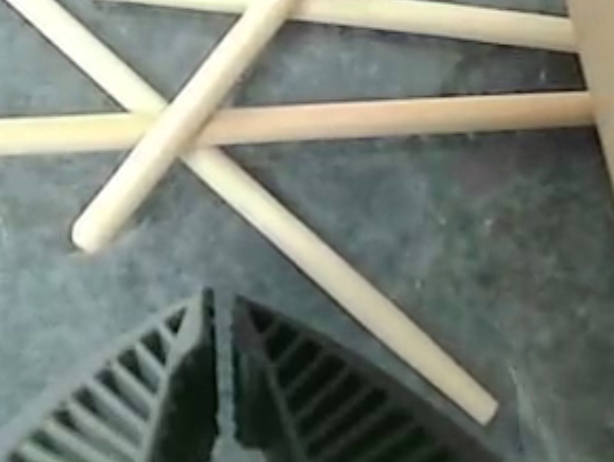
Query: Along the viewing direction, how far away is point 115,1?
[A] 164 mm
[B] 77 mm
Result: [A]
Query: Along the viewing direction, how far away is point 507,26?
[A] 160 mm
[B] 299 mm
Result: [A]
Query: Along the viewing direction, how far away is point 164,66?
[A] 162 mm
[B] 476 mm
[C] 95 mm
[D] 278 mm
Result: [A]
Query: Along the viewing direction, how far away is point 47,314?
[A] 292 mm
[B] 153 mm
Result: [B]
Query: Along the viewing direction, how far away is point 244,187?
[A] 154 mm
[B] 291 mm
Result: [A]
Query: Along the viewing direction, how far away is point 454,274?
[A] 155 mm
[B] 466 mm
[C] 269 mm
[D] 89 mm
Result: [A]
